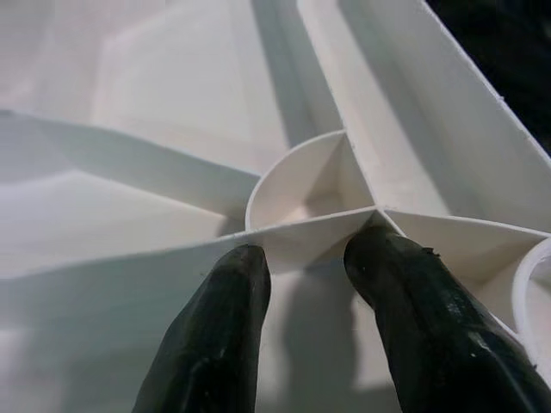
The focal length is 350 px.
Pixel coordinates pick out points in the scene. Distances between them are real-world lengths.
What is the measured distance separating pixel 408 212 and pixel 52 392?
4.56 inches

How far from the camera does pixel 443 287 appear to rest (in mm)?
66

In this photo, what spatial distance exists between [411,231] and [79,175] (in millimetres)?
138

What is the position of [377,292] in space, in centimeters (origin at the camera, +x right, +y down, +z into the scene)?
(2.3, 1.9, 8.2)

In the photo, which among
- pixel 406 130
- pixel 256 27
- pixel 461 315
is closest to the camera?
pixel 461 315

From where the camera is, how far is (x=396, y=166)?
5.70 inches

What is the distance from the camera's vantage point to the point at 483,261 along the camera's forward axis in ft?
0.319

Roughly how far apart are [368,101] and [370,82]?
16mm

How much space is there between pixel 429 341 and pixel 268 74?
0.553 feet

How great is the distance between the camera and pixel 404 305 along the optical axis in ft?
0.226

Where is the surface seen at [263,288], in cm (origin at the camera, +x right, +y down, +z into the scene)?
(-0.4, 1.9, 8.6)

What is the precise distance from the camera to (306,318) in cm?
10.6

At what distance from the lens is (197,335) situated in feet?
0.202

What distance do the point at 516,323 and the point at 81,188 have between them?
0.164 metres

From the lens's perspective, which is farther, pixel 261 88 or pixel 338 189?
pixel 261 88

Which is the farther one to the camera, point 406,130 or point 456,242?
point 406,130

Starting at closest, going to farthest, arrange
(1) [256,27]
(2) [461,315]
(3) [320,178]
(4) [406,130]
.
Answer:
1. (2) [461,315]
2. (3) [320,178]
3. (4) [406,130]
4. (1) [256,27]

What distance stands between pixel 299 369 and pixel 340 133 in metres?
0.075

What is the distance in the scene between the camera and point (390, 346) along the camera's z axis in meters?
0.072

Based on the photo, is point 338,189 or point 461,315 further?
point 338,189

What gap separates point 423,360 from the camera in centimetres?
6.1

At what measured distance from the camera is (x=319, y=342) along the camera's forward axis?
10.3 cm

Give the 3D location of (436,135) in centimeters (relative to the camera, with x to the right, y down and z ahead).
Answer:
(6.8, -3.4, 15.2)
